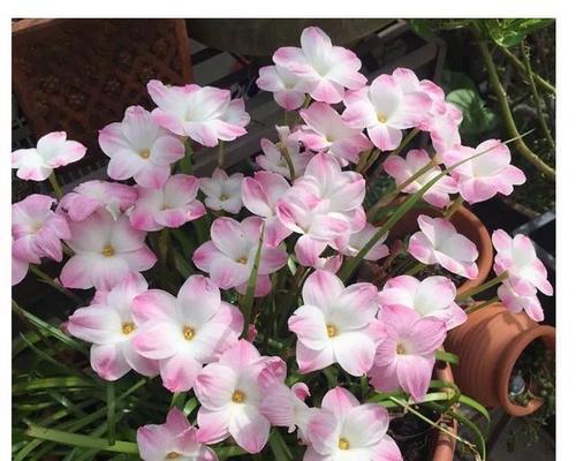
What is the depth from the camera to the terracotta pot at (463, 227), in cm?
109.4
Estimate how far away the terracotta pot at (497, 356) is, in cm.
99.0
